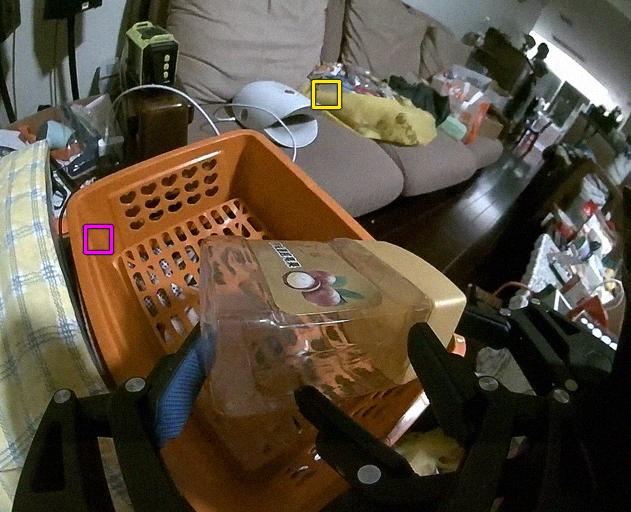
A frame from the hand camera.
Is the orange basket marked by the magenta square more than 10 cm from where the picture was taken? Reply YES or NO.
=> YES
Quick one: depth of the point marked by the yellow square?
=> 74.2 cm
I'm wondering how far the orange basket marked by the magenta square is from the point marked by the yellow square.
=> 73.1 cm
